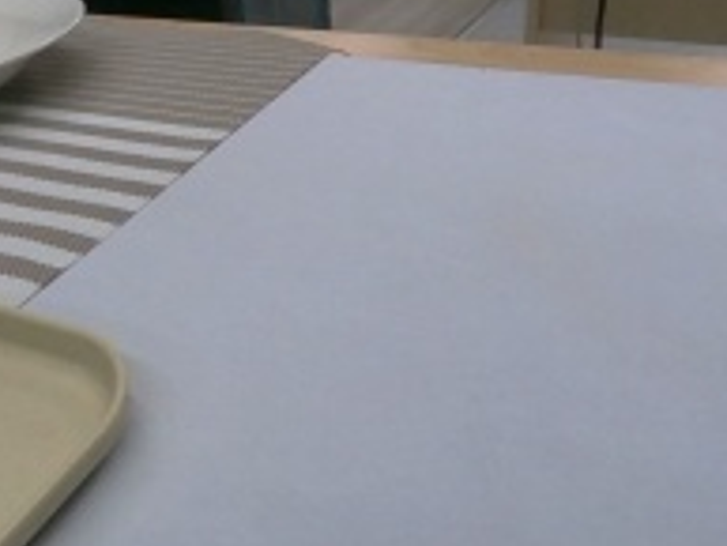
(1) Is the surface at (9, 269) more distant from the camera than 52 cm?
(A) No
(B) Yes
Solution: A
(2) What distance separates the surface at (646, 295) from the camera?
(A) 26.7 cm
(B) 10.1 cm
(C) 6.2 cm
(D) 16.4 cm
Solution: A
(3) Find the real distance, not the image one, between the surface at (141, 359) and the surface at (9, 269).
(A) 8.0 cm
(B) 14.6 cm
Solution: A
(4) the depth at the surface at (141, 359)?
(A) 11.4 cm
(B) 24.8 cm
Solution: B
